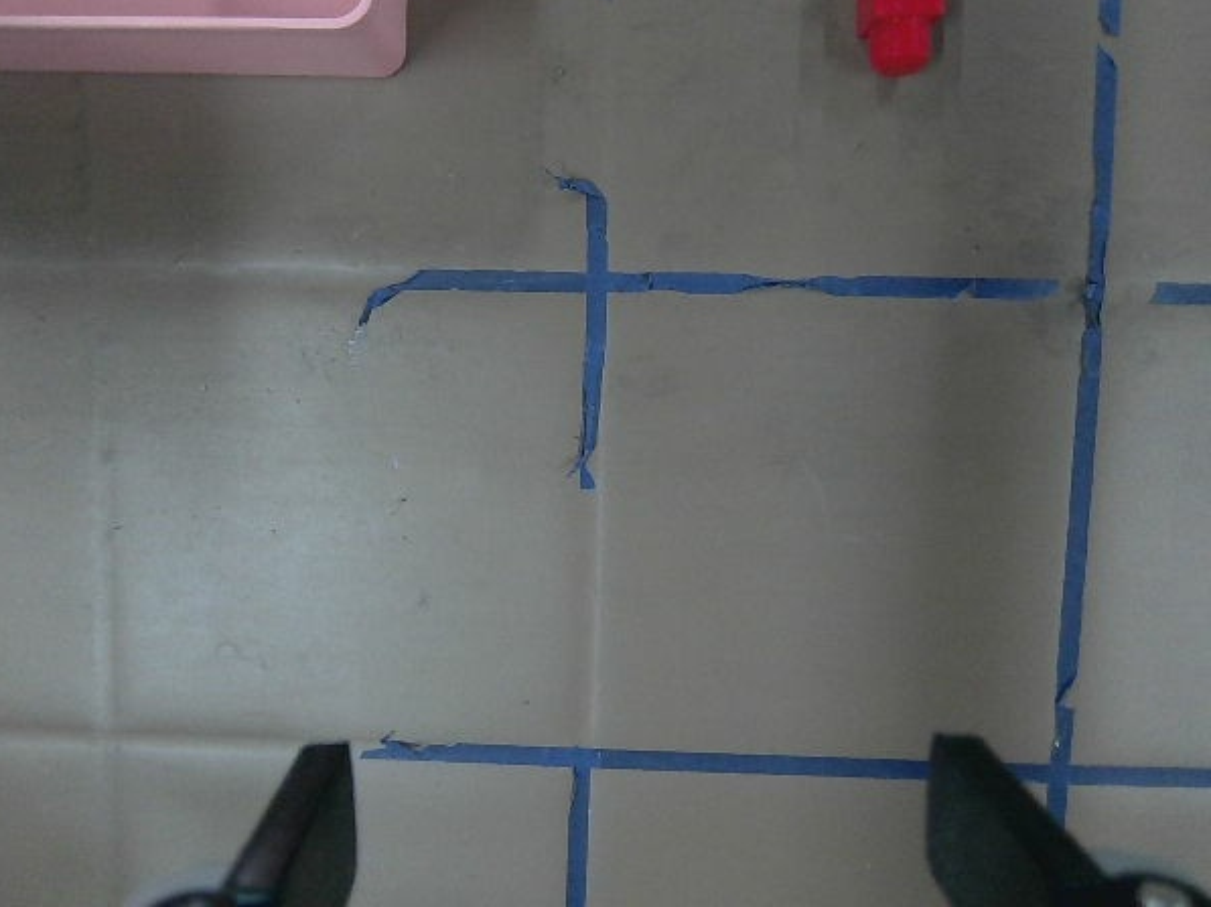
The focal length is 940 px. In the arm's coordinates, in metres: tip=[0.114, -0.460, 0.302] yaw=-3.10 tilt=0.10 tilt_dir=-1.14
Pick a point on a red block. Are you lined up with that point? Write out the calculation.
Red block: pixel (907, 29)
Spot straight below the gripper: (616, 523)
Offset right in the picture ~ 0.132 m
Offset up in the picture ~ 0.223 m
Picture right, in the arm's axes = (cos(yaw), sin(yaw)) = (cos(-3.10), sin(-3.10)) = (-0.999, -0.042)
Picture up, in the arm's axes = (-sin(yaw), cos(yaw)) = (0.042, -0.999)
Move = offset right * picture right + offset up * picture up = 0.132 * (-0.999, -0.042) + 0.223 * (0.042, -0.999) = (-0.123, -0.228) m
Goal = tip + move = (0.114, -0.460) + (-0.123, -0.228) = (-0.009, -0.688) m
Length of the move = sqrt((-0.123)**2 + (-0.228)**2) = 0.259 m
Lined up (within 0.02 m)? 0.259 >= 0.02, so no
